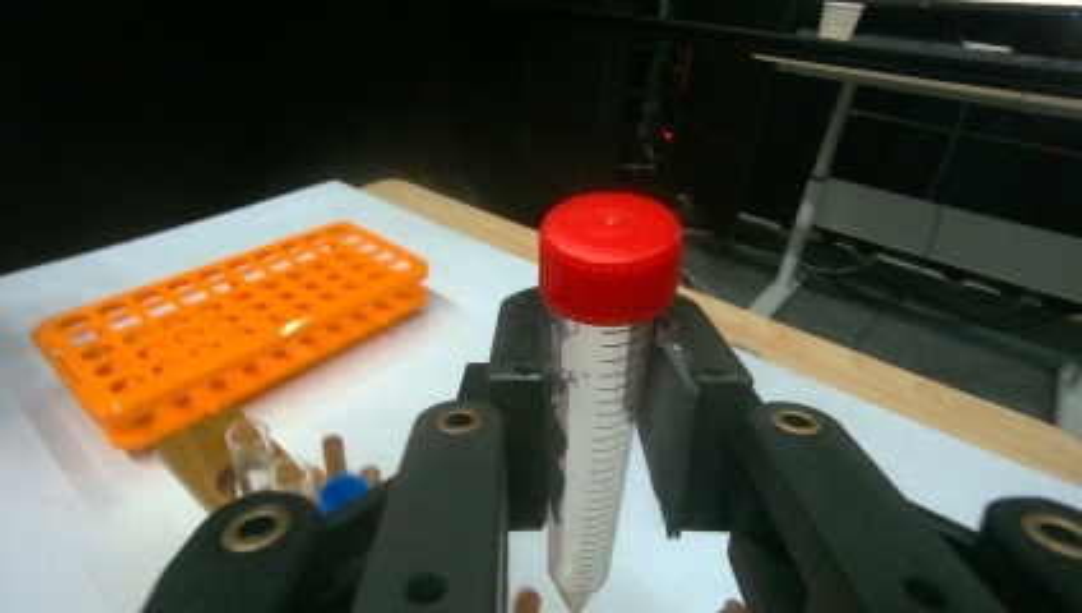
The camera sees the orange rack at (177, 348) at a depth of 13.8 inches.
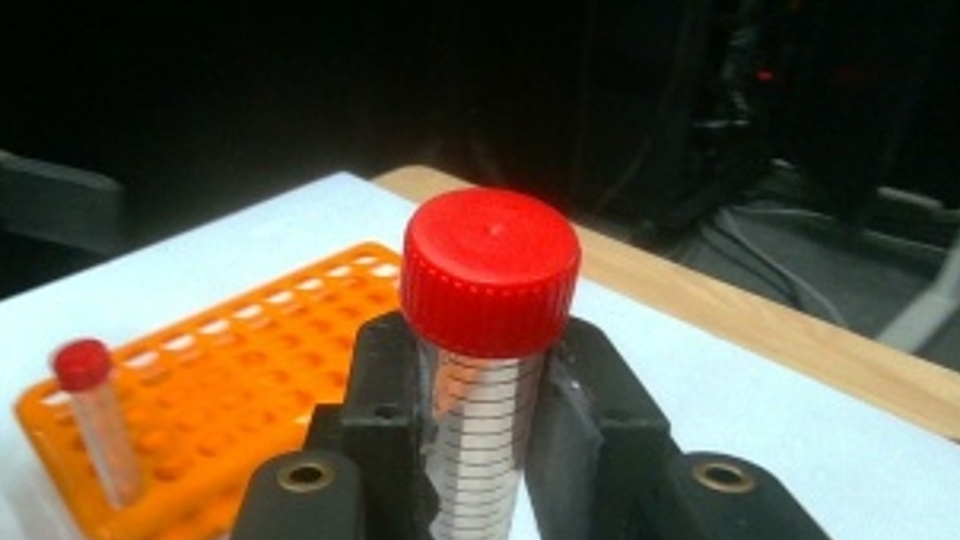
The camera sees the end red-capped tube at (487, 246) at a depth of 2.6 inches.
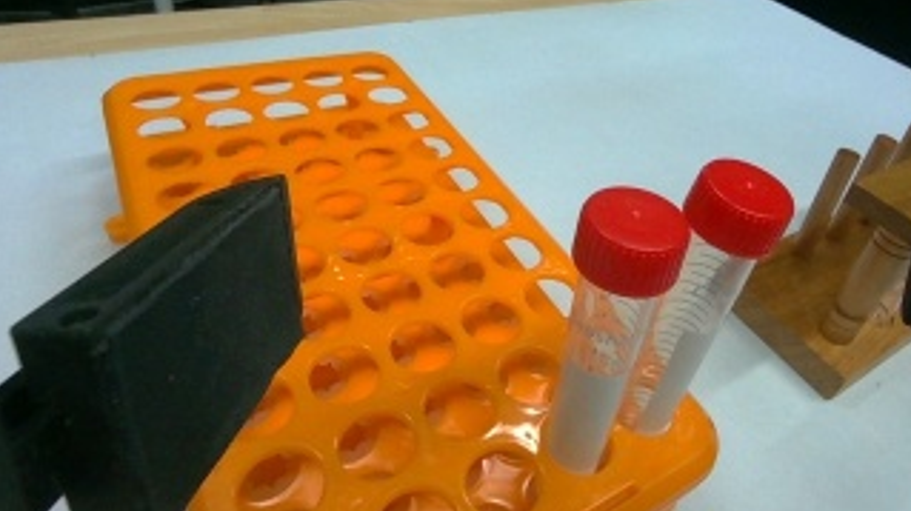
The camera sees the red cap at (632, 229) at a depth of 4.3 inches.
